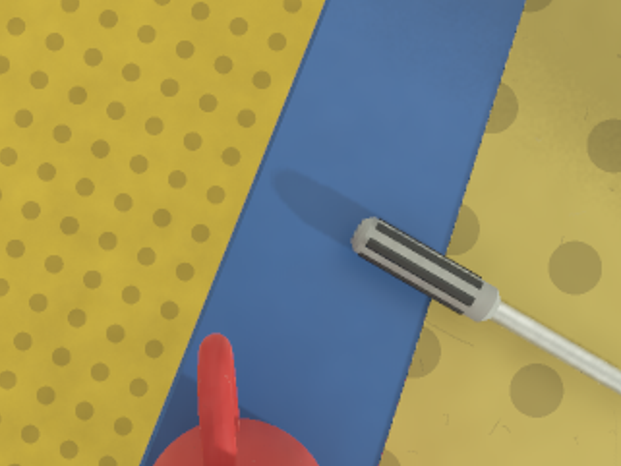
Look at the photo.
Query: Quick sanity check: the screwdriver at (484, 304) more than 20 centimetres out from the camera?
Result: Yep
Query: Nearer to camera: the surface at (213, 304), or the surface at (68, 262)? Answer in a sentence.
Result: For the surface at (213, 304) versus the surface at (68, 262), closer to the camera is the surface at (213, 304).
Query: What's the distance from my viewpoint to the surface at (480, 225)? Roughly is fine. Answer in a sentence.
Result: Judging by eye, the surface at (480, 225) is 30 centimetres from the camera.
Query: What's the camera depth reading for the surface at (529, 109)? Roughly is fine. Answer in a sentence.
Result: The distance from the camera to the surface at (529, 109) is 31 centimetres.
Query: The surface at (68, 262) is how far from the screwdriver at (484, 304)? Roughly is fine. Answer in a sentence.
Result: The direct distance between the screwdriver at (484, 304) and the surface at (68, 262) works out to 88 centimetres.
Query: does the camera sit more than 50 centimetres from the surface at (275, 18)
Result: Yep
